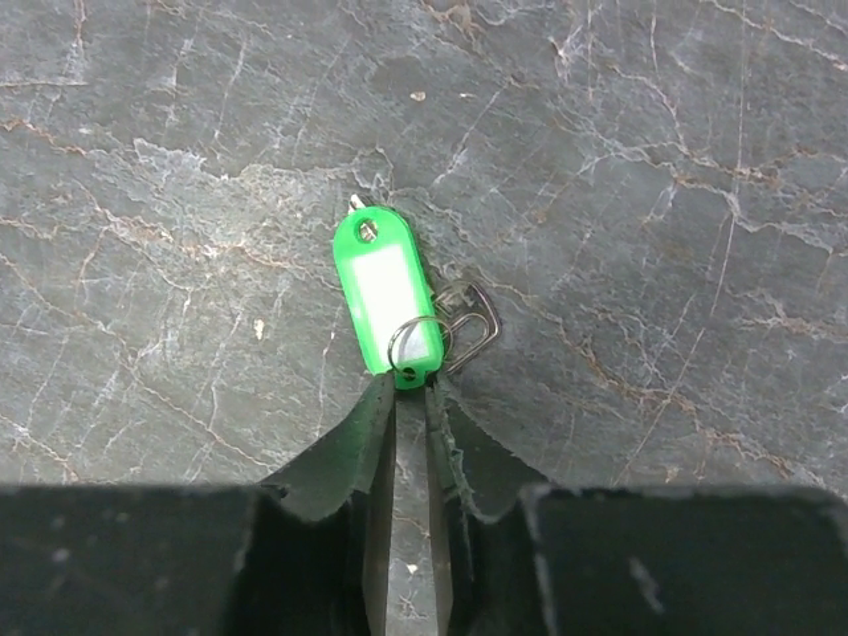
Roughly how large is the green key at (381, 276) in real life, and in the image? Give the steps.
Real size ≈ 4.9 cm
Edge pixels: (361, 207), (415, 387)
Size in pixels = √((415 − 361)² + (387 − 207)²) = 188 px
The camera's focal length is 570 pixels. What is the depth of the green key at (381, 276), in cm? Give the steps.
Distance from the camera = focal length × real size / size in pixels = 570 × 4.9 / 188 = 14.9 cm
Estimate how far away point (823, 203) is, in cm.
14.5
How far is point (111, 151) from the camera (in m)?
0.155
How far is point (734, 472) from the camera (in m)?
0.153
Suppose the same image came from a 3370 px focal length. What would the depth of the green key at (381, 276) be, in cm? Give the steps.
Distance from the camera = focal length × real size / size in pixels = 3370 × 4.9 / 188 = 87.8 cm
